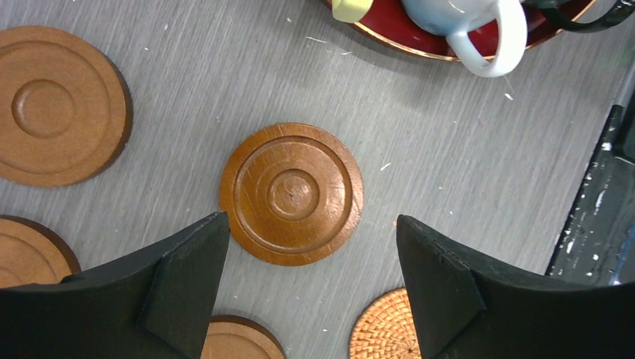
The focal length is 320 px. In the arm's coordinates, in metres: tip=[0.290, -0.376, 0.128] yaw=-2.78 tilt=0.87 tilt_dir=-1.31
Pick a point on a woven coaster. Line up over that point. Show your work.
Woven coaster: pixel (384, 334)
Going straight down, the gripper lands at: (299, 203)
Offset right in the picture ≈ 0.072 m
Offset up in the picture ≈ -0.110 m
Picture right, in the arm's axes = (cos(yaw), sin(yaw)) = (cos(-2.78), sin(-2.78)) = (-0.935, -0.354)
Picture up, in the arm's axes = (-sin(yaw), cos(yaw)) = (0.354, -0.935)
Move = offset right · picture right + offset up · picture up = 0.072 · (-0.935, -0.354) + (-0.110) · (0.354, -0.935) = (-0.106, 0.077) m
New position = tip + move = (0.290, -0.376) + (-0.106, 0.077) = (0.184, -0.299) m
Distance to move = √((-0.106)² + 0.077²) = 0.131 m
Lined up before the move (within 0.02 m)? 0.131 ≥ 0.02, so no
